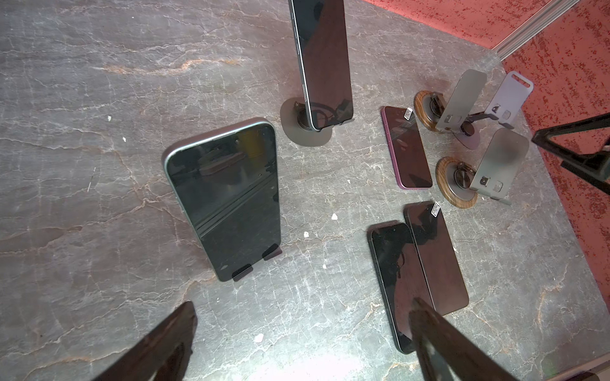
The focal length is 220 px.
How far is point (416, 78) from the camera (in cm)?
46.3
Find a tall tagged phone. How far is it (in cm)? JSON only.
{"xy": [318, 16], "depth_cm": 23.4}
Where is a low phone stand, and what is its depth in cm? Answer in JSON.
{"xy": [462, 181], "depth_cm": 38.9}
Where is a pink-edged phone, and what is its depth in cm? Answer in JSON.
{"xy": [411, 171], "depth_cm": 36.1}
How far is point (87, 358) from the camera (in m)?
0.180
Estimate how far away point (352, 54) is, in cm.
41.7
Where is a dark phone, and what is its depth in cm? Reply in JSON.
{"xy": [399, 270], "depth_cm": 29.6}
